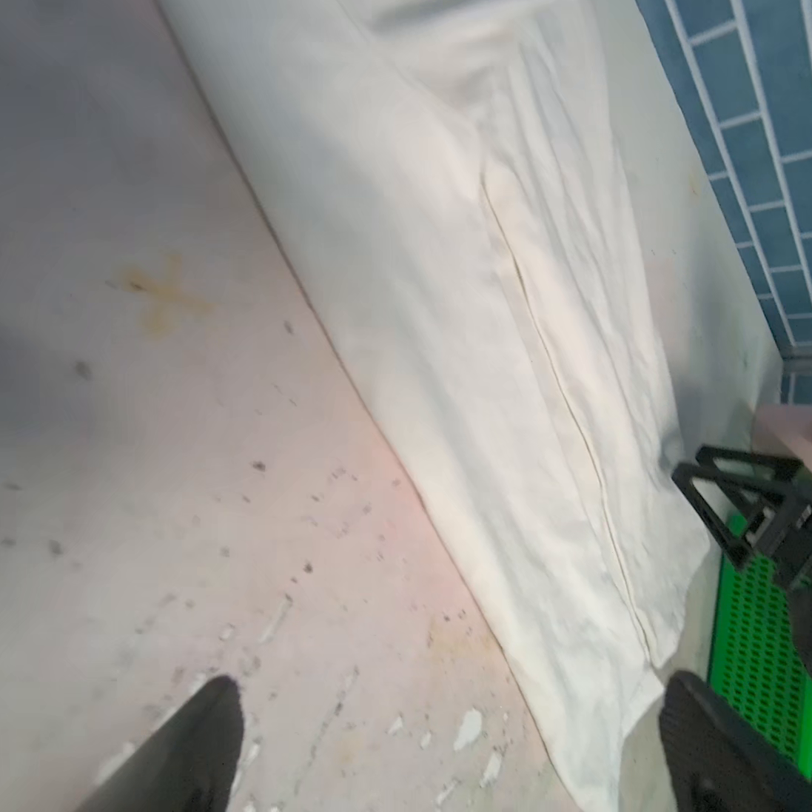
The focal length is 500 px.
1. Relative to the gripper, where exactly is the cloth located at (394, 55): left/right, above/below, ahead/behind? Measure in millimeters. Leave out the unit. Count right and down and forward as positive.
[-18, -116, 174]
